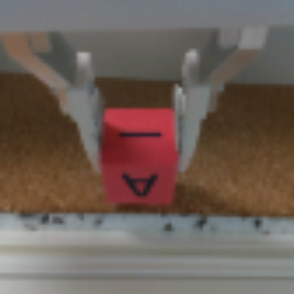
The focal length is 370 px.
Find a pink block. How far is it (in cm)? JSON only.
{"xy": [141, 155], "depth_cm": 17.0}
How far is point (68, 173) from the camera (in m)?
0.222
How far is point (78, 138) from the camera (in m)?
0.271
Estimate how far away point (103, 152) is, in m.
0.171
